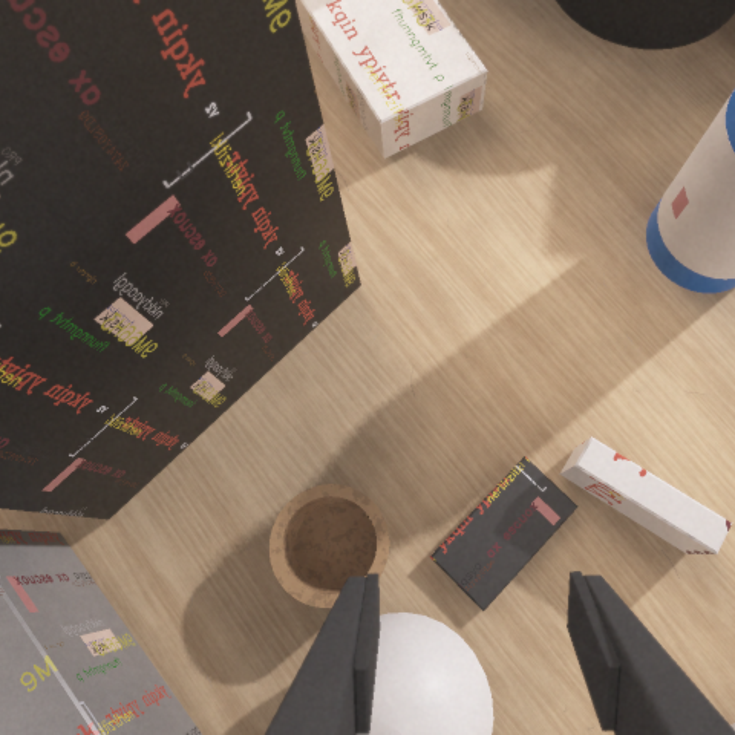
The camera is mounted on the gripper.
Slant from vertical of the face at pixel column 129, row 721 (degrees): 0 deg
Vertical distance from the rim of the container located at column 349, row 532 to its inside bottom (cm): 1.9 cm
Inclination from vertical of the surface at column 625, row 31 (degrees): 11 deg
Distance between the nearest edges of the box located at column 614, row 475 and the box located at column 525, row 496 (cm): 0.5 cm
